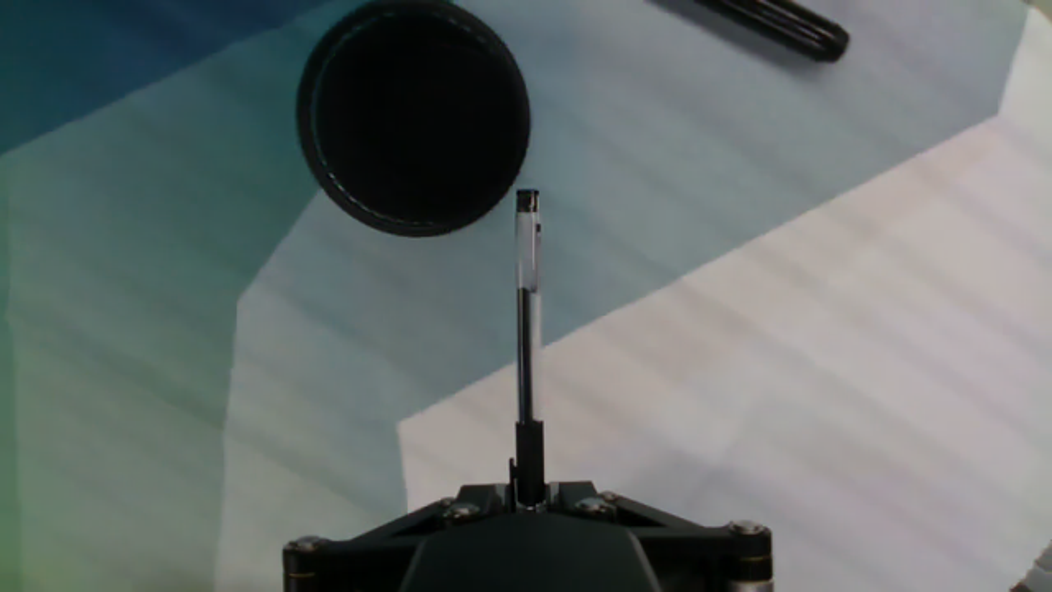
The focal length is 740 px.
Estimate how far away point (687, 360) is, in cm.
41.4
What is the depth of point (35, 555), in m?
0.439
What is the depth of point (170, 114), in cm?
38.2
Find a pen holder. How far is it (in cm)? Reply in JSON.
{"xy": [411, 101], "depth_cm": 37.8}
